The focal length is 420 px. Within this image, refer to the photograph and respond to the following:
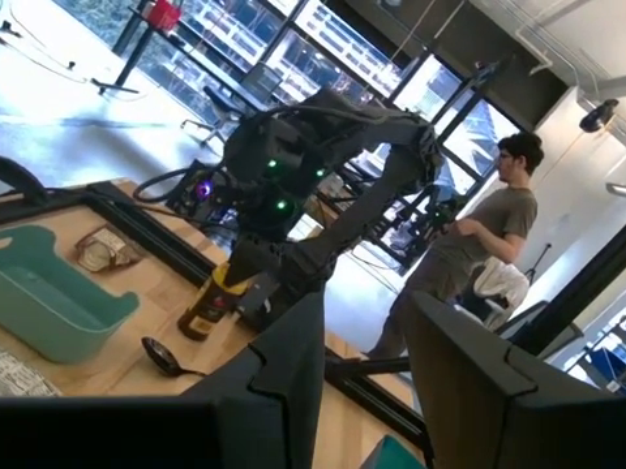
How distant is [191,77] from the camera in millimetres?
4273

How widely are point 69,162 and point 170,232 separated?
2.182m

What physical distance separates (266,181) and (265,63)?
4051 millimetres

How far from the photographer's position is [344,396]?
728 mm

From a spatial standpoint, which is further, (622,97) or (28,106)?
(622,97)

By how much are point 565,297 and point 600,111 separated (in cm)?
417.6

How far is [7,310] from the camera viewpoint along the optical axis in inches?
16.12

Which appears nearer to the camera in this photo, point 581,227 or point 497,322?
point 497,322

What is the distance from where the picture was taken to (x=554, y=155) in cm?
416.2

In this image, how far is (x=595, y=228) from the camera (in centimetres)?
406.2

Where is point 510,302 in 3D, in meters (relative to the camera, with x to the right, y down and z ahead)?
(1.619, 0.561, 3.371)

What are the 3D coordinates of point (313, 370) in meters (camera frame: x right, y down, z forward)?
(0.000, 0.026, 0.079)

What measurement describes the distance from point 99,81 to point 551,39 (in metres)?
4.184

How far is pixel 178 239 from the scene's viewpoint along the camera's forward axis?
2.566ft

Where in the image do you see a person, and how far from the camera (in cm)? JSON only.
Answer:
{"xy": [485, 248], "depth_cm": 201.4}

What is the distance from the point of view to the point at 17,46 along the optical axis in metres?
3.560

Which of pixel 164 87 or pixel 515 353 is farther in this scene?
pixel 164 87

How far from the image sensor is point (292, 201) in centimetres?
51.7
